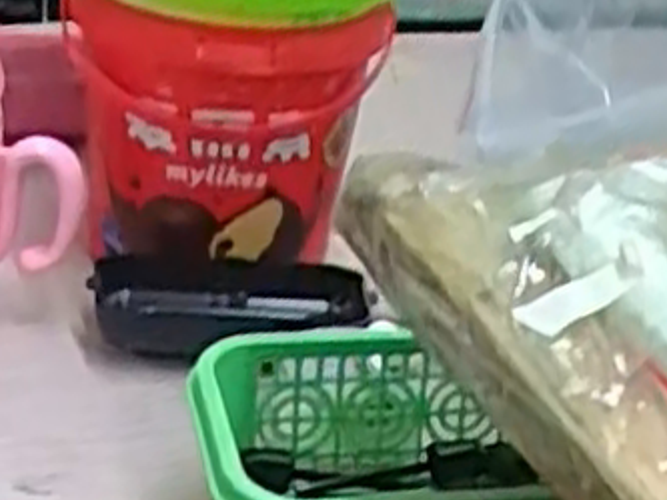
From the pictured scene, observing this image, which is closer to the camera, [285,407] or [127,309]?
[285,407]

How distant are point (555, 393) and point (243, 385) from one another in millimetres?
165

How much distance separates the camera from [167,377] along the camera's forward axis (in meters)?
0.508

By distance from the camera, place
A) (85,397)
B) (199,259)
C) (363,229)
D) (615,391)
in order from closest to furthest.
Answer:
1. (615,391)
2. (363,229)
3. (85,397)
4. (199,259)

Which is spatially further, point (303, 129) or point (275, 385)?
point (303, 129)

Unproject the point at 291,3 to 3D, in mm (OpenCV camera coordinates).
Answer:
(-16, -92, 505)

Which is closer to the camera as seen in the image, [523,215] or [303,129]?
[523,215]

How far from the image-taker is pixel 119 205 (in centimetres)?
54.0

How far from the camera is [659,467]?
259mm

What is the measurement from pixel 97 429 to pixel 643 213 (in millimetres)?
229

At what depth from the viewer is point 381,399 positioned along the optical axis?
449 mm

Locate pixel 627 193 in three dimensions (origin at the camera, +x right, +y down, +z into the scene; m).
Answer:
(0.070, -0.014, 0.333)

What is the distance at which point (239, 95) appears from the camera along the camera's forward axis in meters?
0.508

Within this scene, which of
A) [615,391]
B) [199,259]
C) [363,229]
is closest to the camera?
[615,391]

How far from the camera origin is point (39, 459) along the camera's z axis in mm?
457

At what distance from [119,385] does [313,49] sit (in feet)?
0.479

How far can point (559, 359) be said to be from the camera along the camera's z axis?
29.2 centimetres

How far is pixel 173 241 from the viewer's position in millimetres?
545

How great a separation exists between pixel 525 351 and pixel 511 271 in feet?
0.083

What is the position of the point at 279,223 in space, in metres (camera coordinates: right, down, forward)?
(-0.022, -0.011, 0.542)

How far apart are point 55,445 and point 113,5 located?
0.177 meters

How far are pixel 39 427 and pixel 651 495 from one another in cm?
27.3

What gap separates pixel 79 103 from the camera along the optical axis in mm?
622
